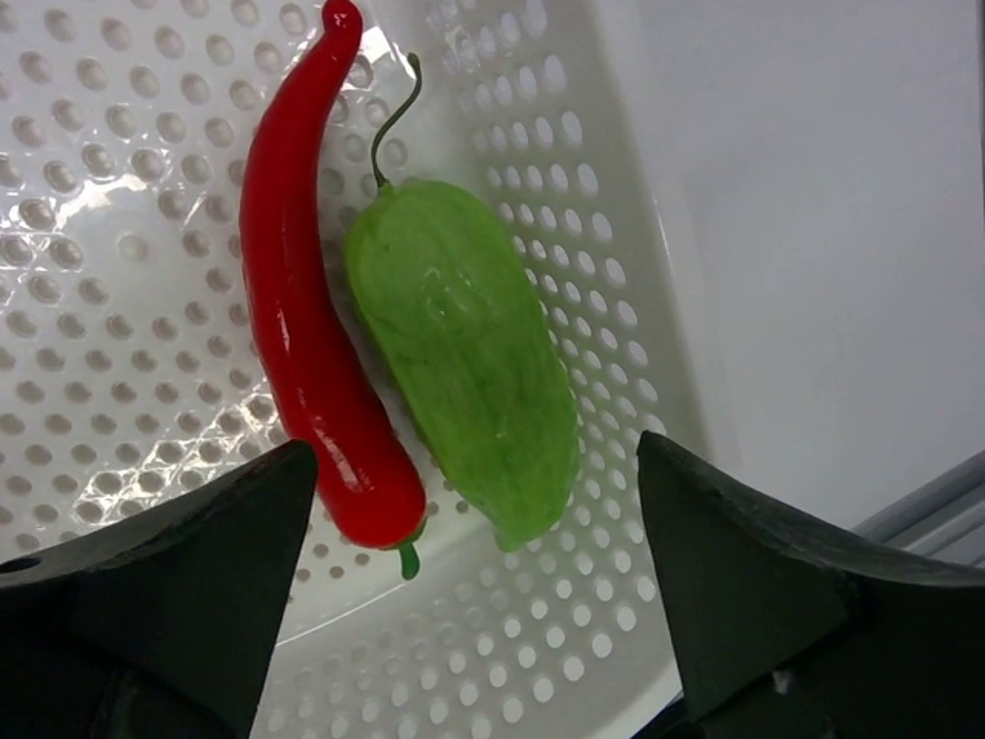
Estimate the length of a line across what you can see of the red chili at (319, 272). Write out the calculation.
Physical size ≈ 13.8 cm
Opposite edges: (293, 70), (355, 542)
Size in the image = √((355 - 293)² + (542 - 70)²) = 476 px
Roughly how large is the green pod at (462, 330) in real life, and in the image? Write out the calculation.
Physical size ≈ 11.4 cm
Opposite edges: (389, 183), (557, 519)
Size in the image = √((557 - 389)² + (519 - 183)²) = 376 px
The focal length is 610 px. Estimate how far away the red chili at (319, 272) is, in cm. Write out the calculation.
Distance from the camera = focal length × physical size / size in the image = 610 × 13.8 / 476 = 17.7 cm
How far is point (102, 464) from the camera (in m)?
0.189
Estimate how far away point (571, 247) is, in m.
0.159
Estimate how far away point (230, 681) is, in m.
0.103
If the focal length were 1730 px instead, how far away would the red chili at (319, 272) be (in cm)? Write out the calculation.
Distance from the camera = focal length × physical size / size in the image = 1730 × 13.8 / 476 = 50.2 cm
